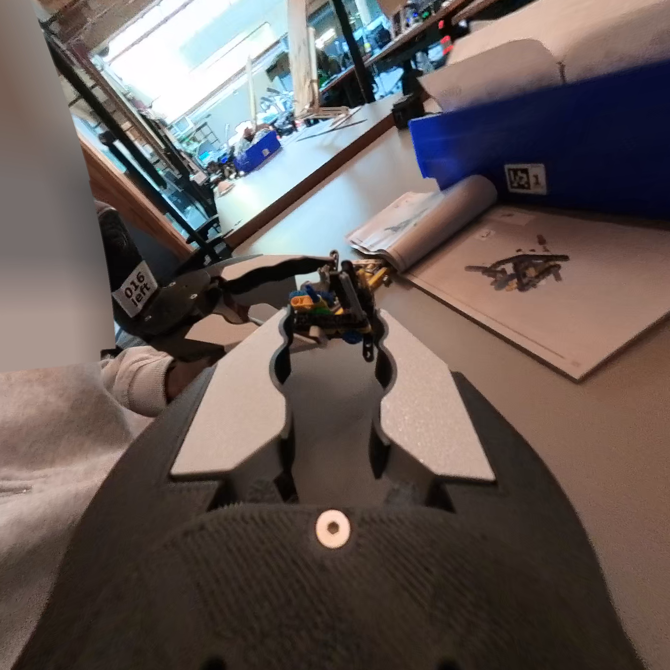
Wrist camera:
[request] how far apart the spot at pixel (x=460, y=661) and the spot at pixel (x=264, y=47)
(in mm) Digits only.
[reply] 6611
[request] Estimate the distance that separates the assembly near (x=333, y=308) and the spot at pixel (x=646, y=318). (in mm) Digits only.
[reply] 183
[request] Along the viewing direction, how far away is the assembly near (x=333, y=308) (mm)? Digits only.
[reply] 184
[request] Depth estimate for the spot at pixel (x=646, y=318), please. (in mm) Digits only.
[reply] 164
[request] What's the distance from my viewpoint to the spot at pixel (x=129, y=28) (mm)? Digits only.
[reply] 4088
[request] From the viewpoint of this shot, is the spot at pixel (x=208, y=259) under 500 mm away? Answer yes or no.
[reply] No.
